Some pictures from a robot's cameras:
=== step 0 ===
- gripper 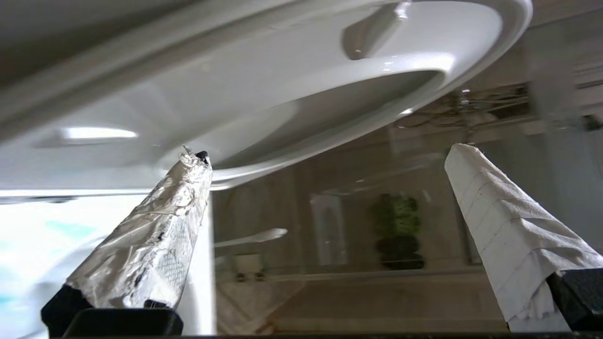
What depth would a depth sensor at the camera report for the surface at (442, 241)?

1.595 m.

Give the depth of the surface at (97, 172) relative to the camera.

0.282 m.

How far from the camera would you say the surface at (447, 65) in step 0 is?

0.255 m.

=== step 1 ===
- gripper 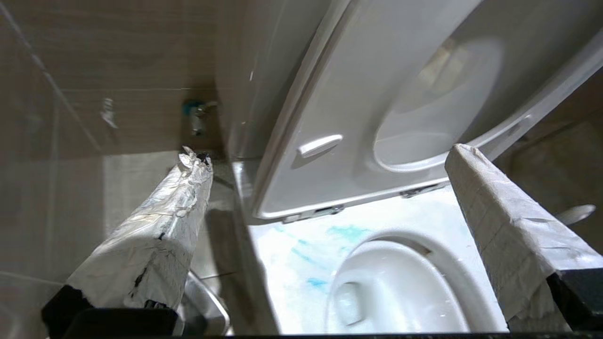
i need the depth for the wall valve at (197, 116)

0.709 m.

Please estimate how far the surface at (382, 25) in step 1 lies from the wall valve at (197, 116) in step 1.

0.588 m.

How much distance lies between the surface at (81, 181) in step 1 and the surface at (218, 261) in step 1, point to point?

0.362 m.

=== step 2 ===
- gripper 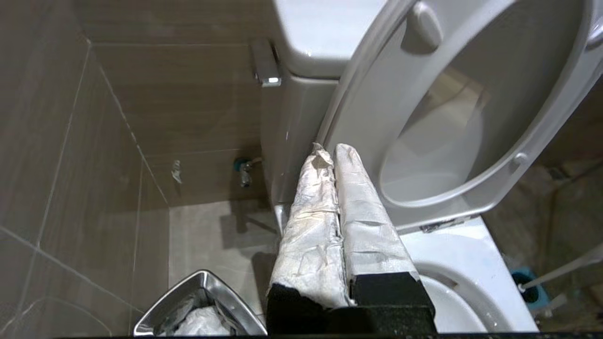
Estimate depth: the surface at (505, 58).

0.348 m.

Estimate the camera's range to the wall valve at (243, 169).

0.844 m.

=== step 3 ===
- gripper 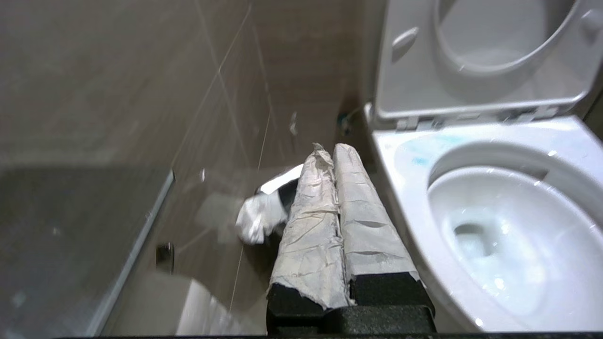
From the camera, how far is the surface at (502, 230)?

0.640 m.

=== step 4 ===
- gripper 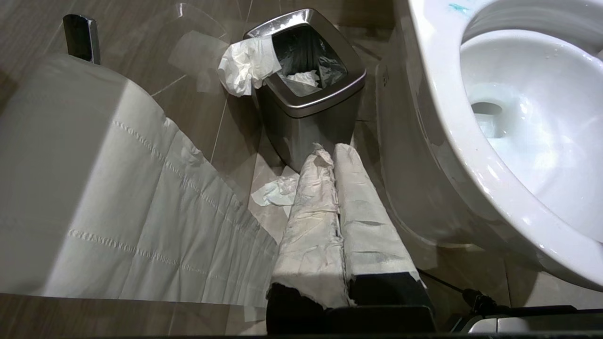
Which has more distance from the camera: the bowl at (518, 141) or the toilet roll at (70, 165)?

The bowl.

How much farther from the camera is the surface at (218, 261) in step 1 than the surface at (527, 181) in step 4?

0.302 m.

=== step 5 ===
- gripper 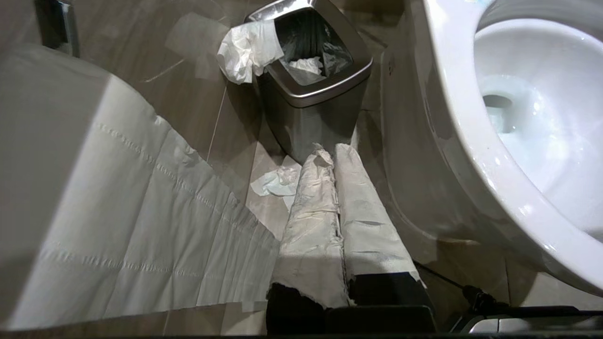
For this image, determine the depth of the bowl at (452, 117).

0.349 m.

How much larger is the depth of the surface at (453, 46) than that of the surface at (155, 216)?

0.216 m.

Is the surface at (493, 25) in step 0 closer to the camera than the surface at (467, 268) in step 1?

Yes.

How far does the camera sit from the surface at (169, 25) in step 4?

0.344 m.

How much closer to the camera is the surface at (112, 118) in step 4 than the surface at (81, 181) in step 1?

0.503 m.

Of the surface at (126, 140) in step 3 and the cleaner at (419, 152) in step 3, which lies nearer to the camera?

The surface at (126, 140) in step 3.

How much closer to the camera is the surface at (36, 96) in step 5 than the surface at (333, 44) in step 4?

0.470 m.

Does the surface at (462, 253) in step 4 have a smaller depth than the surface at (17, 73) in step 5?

No.

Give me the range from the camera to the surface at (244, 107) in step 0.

0.225 m.

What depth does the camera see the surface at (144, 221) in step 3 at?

0.319 m.

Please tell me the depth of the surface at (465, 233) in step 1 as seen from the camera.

0.534 m.

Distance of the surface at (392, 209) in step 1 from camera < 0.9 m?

Yes.

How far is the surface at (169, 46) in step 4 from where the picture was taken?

0.349 m.

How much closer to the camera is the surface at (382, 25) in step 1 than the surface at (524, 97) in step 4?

0.360 m.

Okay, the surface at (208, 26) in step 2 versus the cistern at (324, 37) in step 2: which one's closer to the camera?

The cistern at (324, 37) in step 2.

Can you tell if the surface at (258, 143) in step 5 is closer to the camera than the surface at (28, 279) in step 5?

No.

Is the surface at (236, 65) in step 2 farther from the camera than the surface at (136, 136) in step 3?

Yes.

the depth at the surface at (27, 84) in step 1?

0.467 m.

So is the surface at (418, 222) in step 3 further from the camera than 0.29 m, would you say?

Yes.

